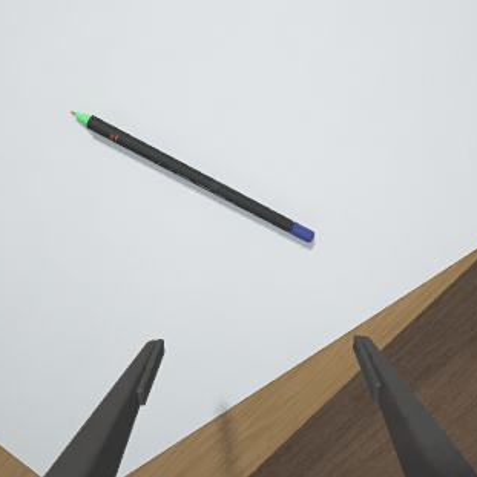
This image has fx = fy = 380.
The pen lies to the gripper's left.
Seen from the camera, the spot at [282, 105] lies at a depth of 19.8 cm.
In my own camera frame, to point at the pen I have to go up.
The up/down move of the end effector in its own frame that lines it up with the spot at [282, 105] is 8.6 cm up.
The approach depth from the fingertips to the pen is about 7.8 cm.
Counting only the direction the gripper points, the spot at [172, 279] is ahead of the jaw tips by 8.4 cm.
